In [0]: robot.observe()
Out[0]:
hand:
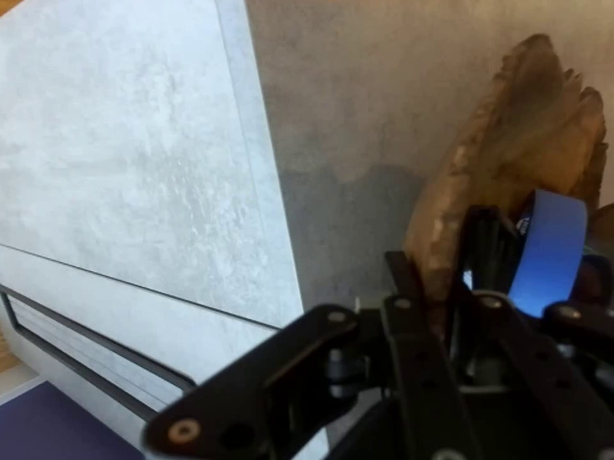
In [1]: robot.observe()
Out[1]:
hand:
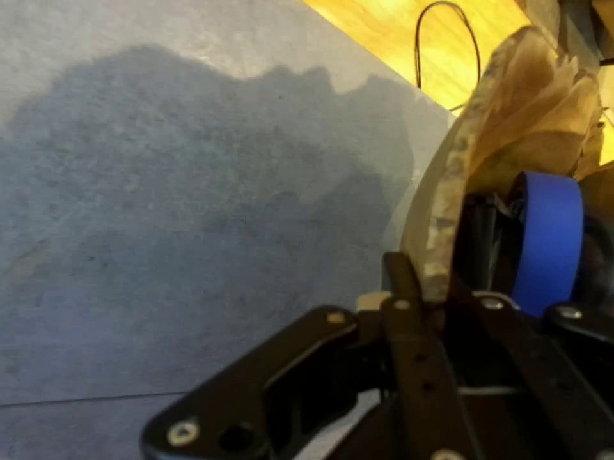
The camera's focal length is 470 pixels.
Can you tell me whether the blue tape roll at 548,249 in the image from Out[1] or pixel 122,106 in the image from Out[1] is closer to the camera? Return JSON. {"value": "blue tape roll at 548,249 in the image from Out[1]"}
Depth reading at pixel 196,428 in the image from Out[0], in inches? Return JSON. {"value_in": 3.4}
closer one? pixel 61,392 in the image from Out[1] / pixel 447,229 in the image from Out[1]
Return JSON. {"value": "pixel 447,229 in the image from Out[1]"}
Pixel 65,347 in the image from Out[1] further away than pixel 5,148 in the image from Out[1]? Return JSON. {"value": true}
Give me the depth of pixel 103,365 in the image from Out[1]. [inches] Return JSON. {"value_in": 8.9}
